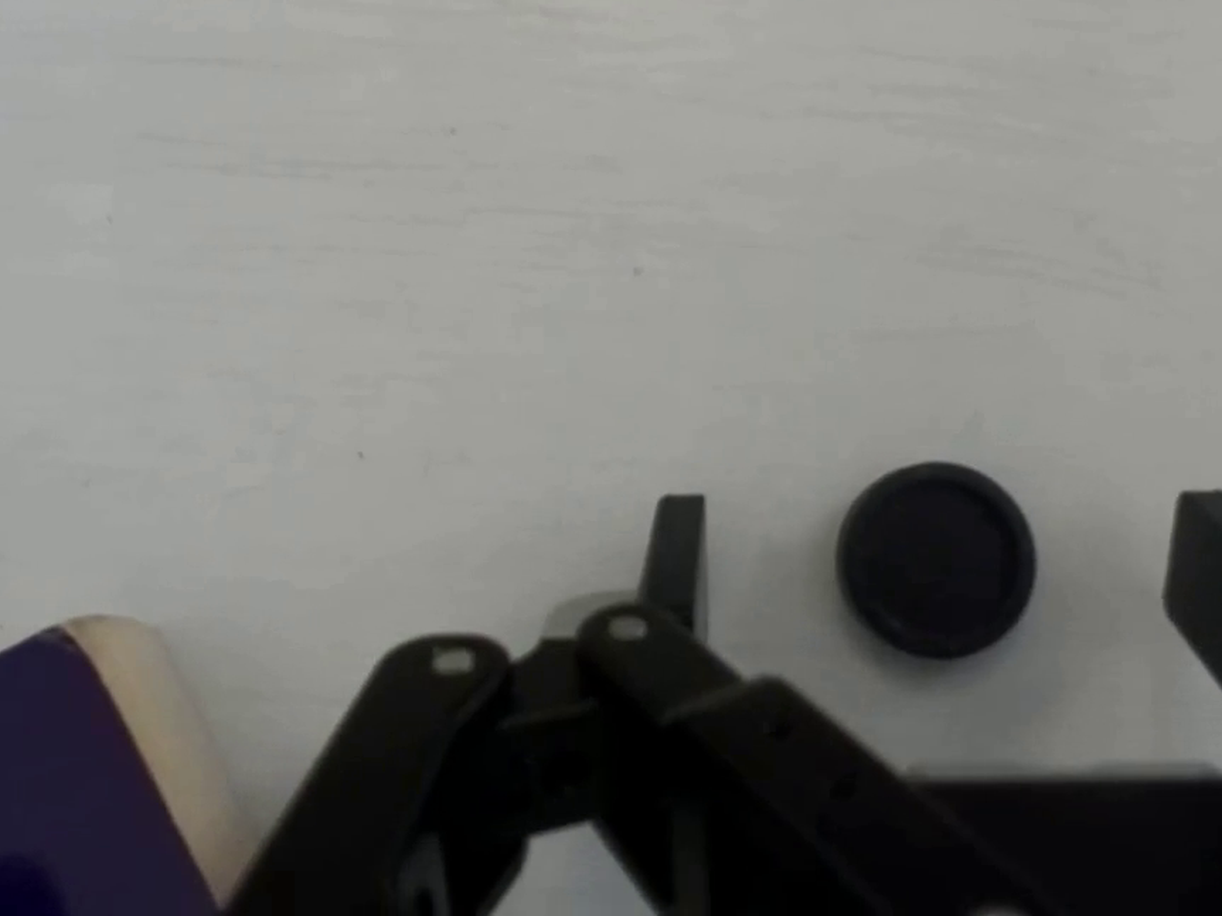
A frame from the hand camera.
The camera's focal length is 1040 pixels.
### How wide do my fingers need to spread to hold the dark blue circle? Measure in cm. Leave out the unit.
3.1

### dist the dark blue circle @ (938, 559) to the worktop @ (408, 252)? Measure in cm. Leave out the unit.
10.0

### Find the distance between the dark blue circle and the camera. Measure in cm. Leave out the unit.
16.6

